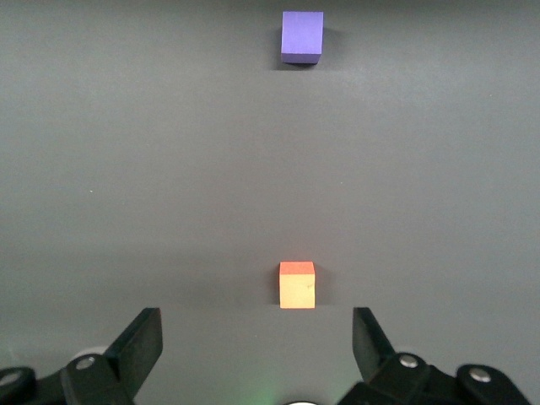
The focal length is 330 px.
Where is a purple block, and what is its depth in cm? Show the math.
Location: (302, 25)
Edges: (282, 36), (322, 38)
Span in pixels = √((322 − 282)² + (38 − 36)²) = 40 px
True span ≈ 6.0 cm
Distance from the camera = focal length × true span / span in pixels = 330 × 6.0 / 40 = 49.5 cm
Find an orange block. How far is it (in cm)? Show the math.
Location: (297, 274)
Edges: (297, 261), (297, 308)
Span in pixels = 308 − 261 = 47 px
True span ≈ 8.2 cm
Distance from the camera = focal length × true span / span in pixels = 330 × 8.2 / 47 = 57.6 cm
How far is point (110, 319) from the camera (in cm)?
65.4
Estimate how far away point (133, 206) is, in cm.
61.1
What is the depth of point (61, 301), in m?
0.652
